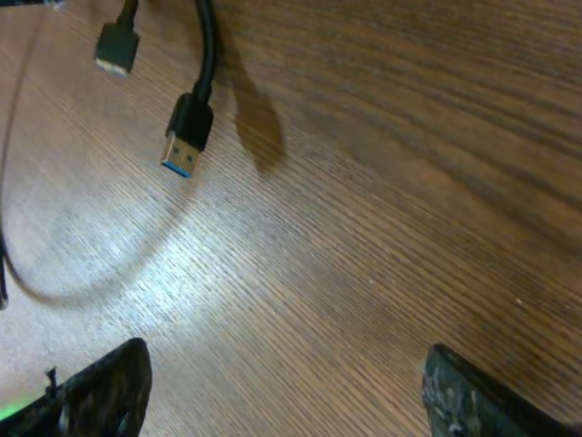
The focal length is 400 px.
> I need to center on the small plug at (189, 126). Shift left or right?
left
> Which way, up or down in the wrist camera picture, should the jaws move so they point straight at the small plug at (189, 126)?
up
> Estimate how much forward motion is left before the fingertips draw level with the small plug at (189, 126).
8.9 centimeters
